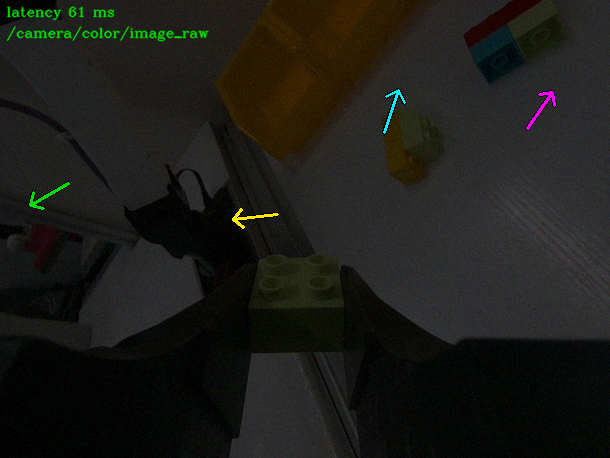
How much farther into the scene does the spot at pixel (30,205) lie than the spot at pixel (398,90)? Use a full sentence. The spot at pixel (30,205) sits deeper in the scene than the spot at pixel (398,90), by 26.2 cm.
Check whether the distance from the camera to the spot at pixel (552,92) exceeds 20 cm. yes
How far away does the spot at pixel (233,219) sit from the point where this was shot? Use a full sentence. The range from the camera to the spot at pixel (233,219) is 53.9 cm.
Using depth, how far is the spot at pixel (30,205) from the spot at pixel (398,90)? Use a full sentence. The real-world distance between the spot at pixel (30,205) and the spot at pixel (398,90) is approximately 66.4 cm.
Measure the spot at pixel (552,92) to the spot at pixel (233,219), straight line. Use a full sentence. The Euclidean distance from the spot at pixel (552,92) to the spot at pixel (233,219) measures 40.4 cm.
